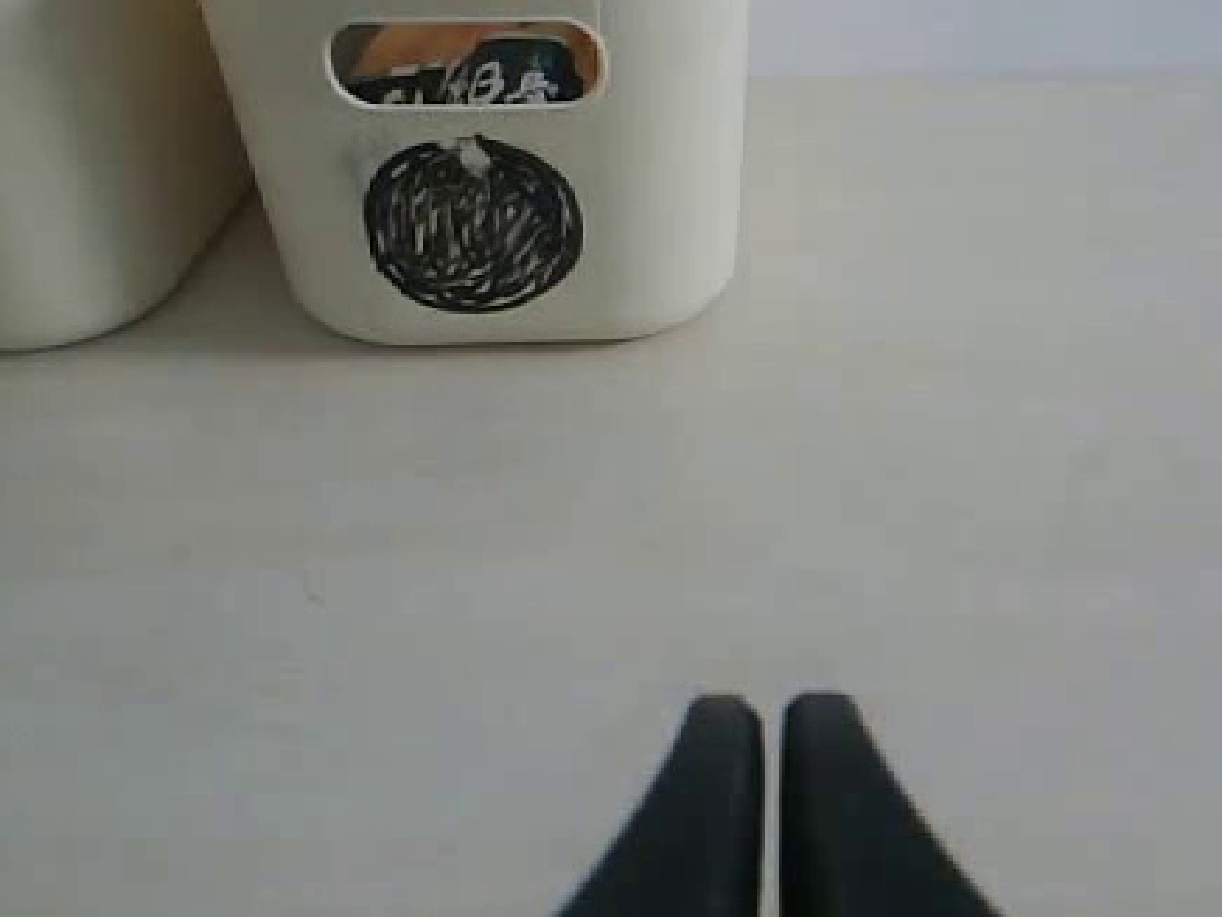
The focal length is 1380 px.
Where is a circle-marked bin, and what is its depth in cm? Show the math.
Location: (575, 220)
Opposite edges: (228, 75), (744, 75)
Apparent span = 744 - 228 = 516 px
Real span ~ 15.6 cm
Distance from the camera = focal length * real span / apparent span = 1380 * 15.6 / 516 = 41.7 cm
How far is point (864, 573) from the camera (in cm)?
38.7
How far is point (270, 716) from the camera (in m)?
0.343
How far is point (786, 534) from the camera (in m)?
0.400
